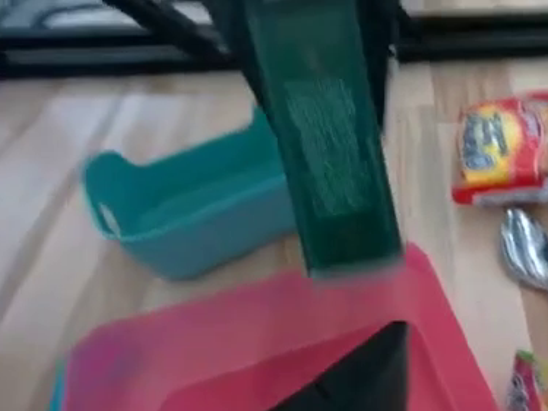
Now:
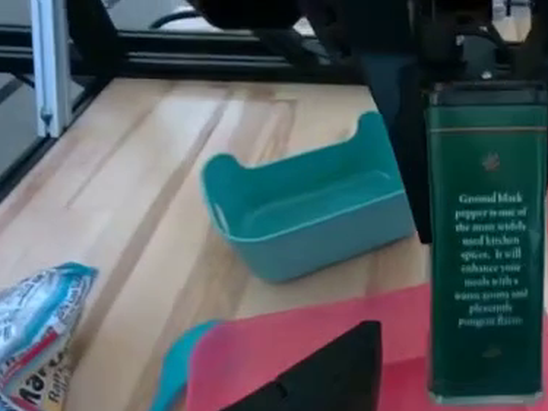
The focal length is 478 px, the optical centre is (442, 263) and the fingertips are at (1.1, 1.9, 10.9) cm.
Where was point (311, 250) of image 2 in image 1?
[209, 244]
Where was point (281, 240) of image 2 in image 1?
[173, 235]
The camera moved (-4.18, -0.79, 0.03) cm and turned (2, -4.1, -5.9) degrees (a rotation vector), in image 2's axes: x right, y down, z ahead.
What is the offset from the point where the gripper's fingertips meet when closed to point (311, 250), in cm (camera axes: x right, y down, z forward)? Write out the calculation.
Same point in image 1: (209, 244)
Lens distortion: small
With the camera's turn undone = (209, 244) rotated by (-2, 4.1, 5.9) degrees = (252, 240)
Disparity in x = 252 - 311 = -59 px
Pixels from centre = 252 - 442 = -190 px
Depth = (focal length * move right - pixels from centre * move ahead) / disparity = (478 * (-4.18) - (-190) * 0.03) / (-59) = (-1998.04 - (-5.7)) / (-59) = -1992.34 / (-59) = 33.8 cm
Right of the camera = (x - centre x) * depth / focal length = (311 - 442) * 33.8 / 478 = -9.3 cm
Down from the camera = (y - centre y) * depth / focal length = (250 - 263) * 33.8 / 478 = -0.9 cm
Offset = (right, down, depth) - fingertips = (-9.3, -0.9, 33.8) - (1.1, 1.9, 10.9) = (-10.4, -2.8, 22.9) cm
Would closing now pinch that exact spot? no
